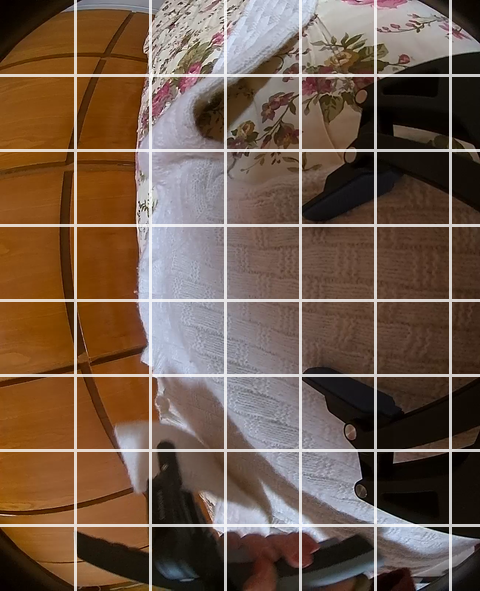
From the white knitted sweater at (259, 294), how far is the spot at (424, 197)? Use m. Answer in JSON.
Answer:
{"result_m": 0.105}
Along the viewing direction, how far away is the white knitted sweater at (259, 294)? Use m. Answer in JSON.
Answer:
{"result_m": 0.138}
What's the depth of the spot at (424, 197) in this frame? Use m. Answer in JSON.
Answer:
{"result_m": 0.067}
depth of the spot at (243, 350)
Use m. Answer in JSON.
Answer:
{"result_m": 0.153}
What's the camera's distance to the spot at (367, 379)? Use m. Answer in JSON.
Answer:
{"result_m": 0.095}
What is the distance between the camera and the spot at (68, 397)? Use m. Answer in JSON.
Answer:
{"result_m": 0.313}
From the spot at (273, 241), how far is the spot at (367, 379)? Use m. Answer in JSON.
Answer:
{"result_m": 0.090}
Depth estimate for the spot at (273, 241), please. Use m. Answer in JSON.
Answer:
{"result_m": 0.126}
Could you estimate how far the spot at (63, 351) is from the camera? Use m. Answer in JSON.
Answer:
{"result_m": 0.314}
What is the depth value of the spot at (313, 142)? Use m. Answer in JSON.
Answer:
{"result_m": 0.103}
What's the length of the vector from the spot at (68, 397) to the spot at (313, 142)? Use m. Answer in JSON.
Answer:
{"result_m": 0.533}
